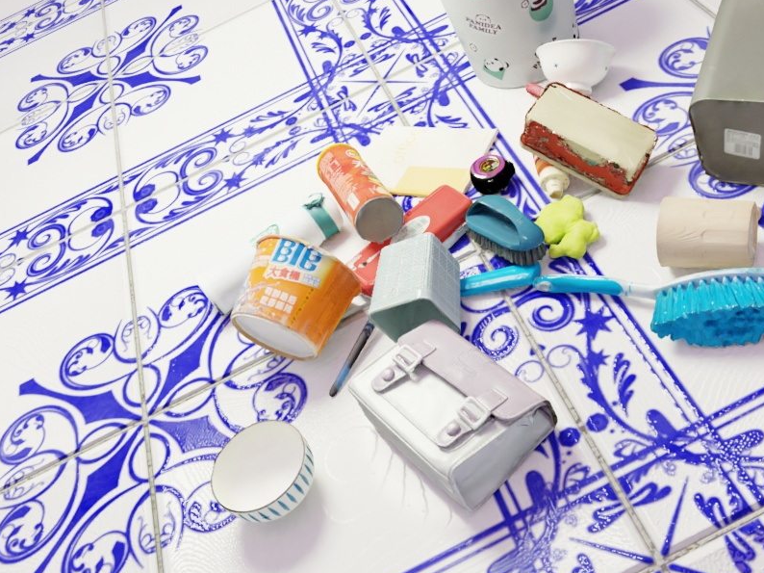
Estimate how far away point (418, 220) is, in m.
1.192
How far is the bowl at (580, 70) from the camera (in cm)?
132.3
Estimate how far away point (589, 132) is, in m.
1.129
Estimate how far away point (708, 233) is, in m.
1.006
